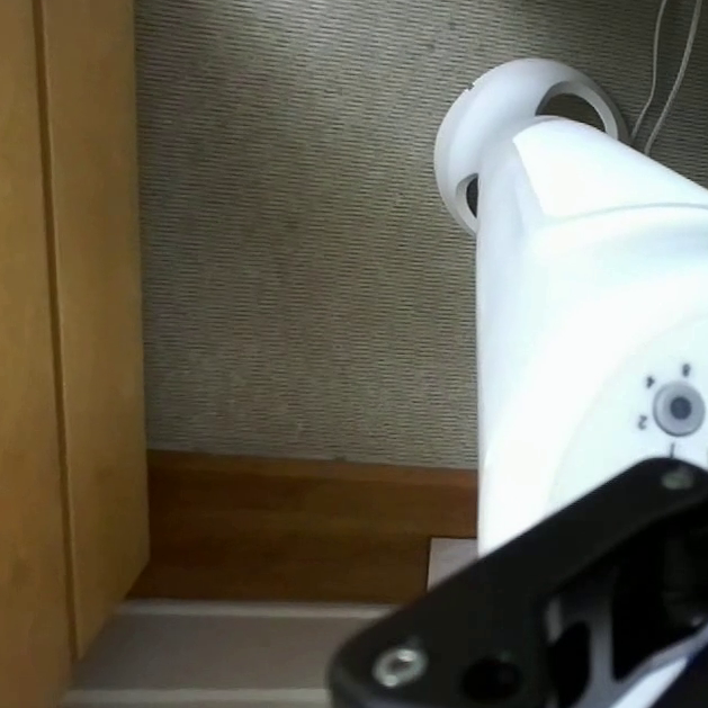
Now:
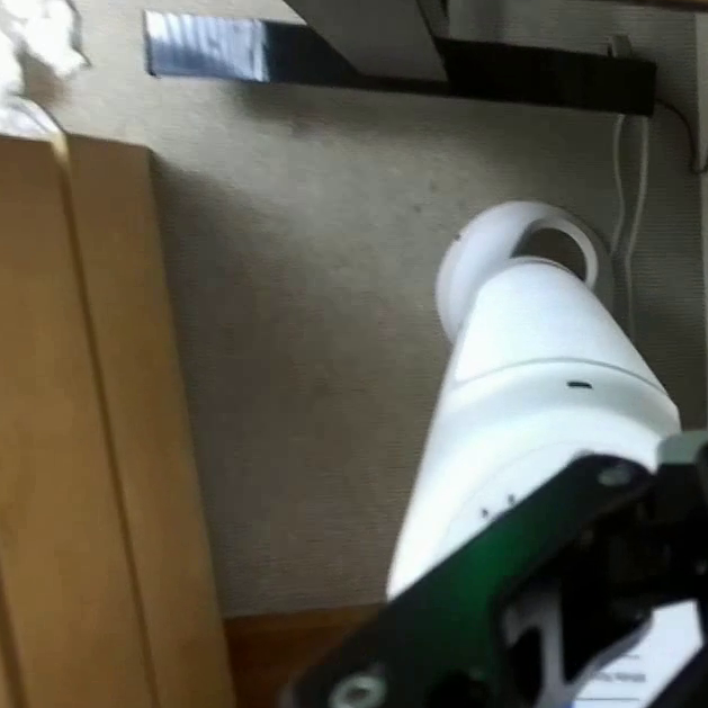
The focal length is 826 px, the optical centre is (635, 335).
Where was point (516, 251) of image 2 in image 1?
[539, 110]
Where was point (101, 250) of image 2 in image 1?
[64, 9]
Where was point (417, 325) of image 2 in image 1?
[407, 174]
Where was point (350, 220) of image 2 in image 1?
[352, 41]
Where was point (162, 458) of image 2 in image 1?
[105, 266]
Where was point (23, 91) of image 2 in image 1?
out of view
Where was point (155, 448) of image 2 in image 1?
[99, 253]
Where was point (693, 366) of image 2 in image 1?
hidden
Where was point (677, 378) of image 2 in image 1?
hidden
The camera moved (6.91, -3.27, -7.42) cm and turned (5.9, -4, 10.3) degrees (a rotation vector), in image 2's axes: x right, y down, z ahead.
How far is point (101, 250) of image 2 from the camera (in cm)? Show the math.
Same point in image 1: (64, 9)
Lens distortion: small
Without the rotation = (64, 9) rotated by (-5.9, 4, -10.3) degrees = (122, 209)
Shift in y = 209 - 250 = -41 px
Pixels from centre = 209 - 335 = -126 px
Depth = (focal length * move down - pixels from centre * move ahead) / shift = (826 * (-3.27) - (-126) * (-7.42)) / (-41) = (-2701.02 - 934.92) / (-41) = -3635.94 / (-41) = 88.7 cm
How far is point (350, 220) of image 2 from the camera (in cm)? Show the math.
Same point in image 1: (352, 41)
Lens distortion: small
Without the rotation = (352, 41) rotated by (-5.9, 4, -10.3) degrees = (384, 186)
Shift in x = 384 - 350 = 34 px
Pixels from centre = 384 - 635 = -251 px
Depth = (focal length * move right - pixels from centre * move ahead) / shift = (826 * 6.91 - (-251) * (-7.42)) / 34 = (5707.66 - 1862.42) / 34 = 3845.24 / 34 = 113.1 cm
